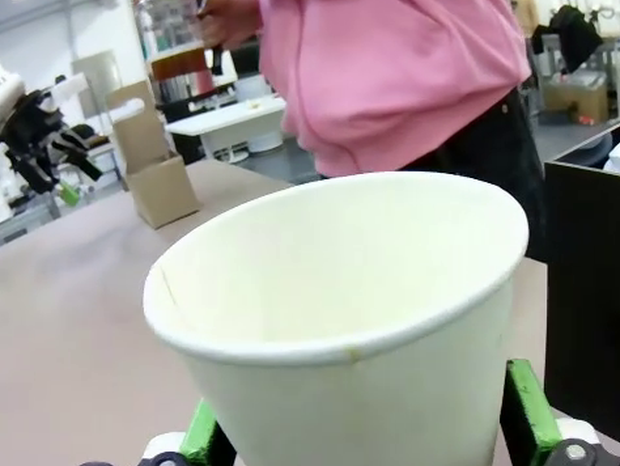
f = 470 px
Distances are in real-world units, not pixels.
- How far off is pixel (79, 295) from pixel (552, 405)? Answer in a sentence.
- I get 53.0 centimeters.
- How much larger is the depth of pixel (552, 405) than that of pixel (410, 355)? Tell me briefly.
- By about 16.0 centimeters.
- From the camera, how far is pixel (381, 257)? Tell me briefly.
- Around 13.6 centimeters.
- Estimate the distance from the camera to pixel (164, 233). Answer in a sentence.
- The camera is 67.9 centimeters from pixel (164, 233).
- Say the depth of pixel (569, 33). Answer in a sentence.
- I'd say 353.3 centimeters.
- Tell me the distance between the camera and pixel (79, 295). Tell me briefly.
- About 54.7 centimeters from the camera.
